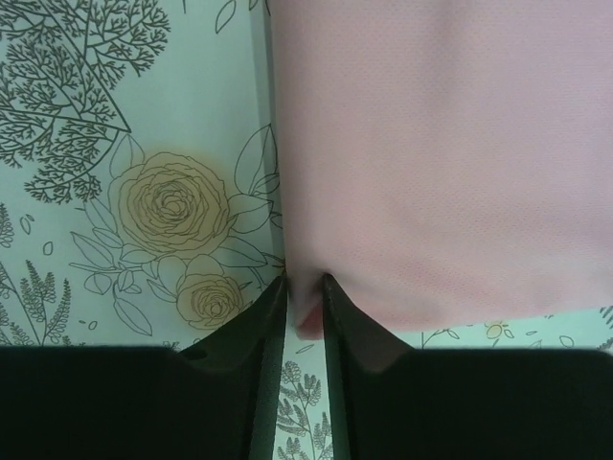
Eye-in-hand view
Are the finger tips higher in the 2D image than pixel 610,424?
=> yes
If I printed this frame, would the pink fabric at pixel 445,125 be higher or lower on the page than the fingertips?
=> higher
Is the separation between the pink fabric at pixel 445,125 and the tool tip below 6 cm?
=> no
